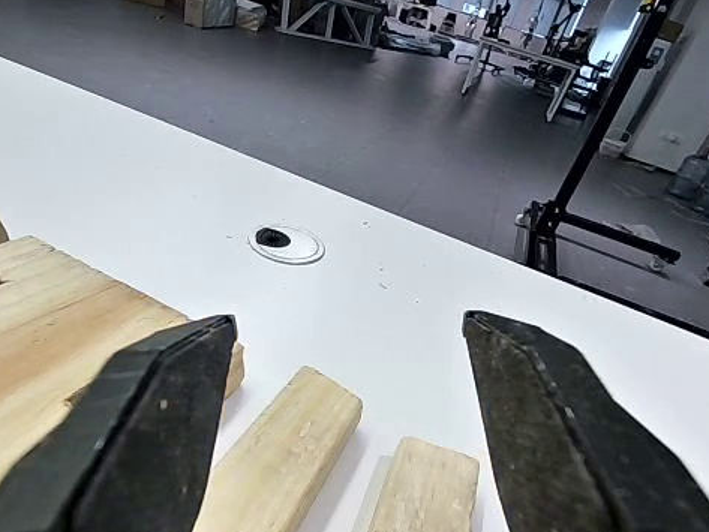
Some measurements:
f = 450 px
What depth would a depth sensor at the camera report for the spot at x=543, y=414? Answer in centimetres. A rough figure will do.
7 cm.
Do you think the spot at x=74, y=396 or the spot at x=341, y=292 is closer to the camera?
The spot at x=74, y=396.
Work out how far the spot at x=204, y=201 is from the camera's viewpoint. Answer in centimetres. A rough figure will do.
39 cm.
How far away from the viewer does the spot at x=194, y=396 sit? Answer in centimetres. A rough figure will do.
8 cm.
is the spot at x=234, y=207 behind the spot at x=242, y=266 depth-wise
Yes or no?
Yes.
